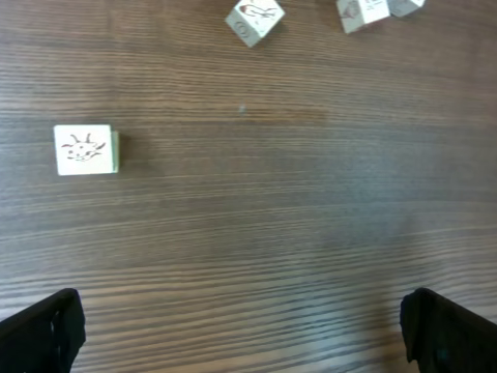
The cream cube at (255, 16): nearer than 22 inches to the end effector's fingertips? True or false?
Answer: true
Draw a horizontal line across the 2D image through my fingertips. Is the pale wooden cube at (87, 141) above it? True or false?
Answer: true
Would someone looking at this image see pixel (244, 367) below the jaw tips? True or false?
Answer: true
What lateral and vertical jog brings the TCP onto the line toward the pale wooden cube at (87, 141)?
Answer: 3.7 inches to the left / 0.4 inches up
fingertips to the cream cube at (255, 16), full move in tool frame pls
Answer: 0.2 inches to the right / 3.0 inches up / 8.5 inches forward
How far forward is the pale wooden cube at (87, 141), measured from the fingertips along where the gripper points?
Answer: approx. 4.7 inches
